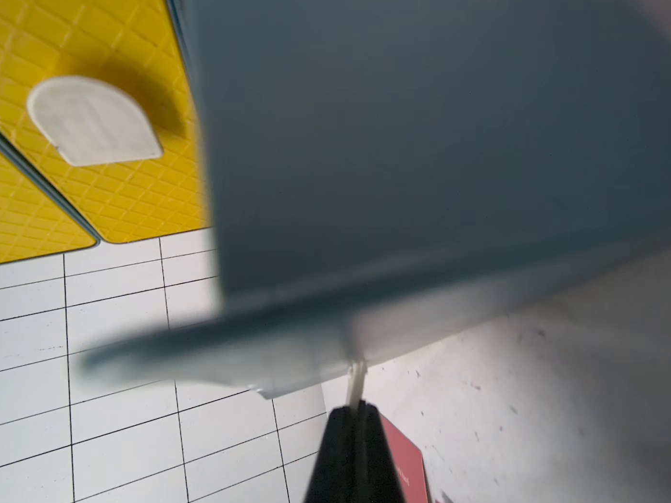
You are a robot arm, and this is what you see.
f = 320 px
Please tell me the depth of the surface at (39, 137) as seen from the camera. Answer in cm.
~13.4 cm
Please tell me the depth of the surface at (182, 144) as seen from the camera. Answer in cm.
~15.1 cm
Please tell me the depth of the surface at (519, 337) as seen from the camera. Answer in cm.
~8.8 cm
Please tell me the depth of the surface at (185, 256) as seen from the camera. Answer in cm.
~69.9 cm
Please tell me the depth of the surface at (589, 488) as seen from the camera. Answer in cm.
~7.5 cm
